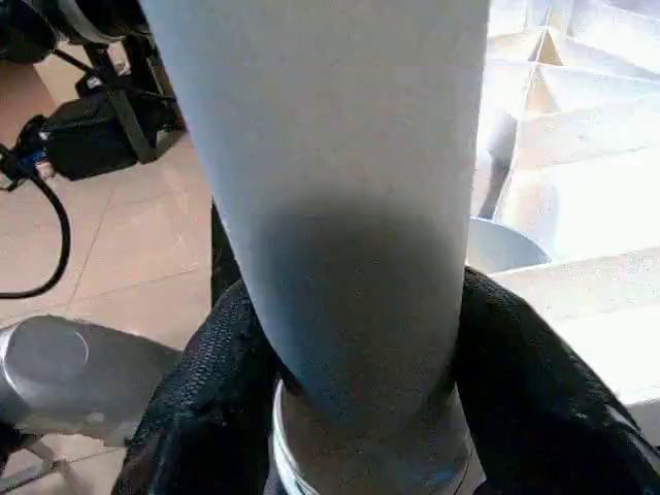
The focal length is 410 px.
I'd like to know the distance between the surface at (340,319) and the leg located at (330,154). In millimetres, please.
28 mm
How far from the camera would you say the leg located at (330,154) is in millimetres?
52 mm
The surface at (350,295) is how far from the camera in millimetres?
63 mm
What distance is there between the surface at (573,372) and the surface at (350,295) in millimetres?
39 mm
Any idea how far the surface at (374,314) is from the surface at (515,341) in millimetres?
29 mm
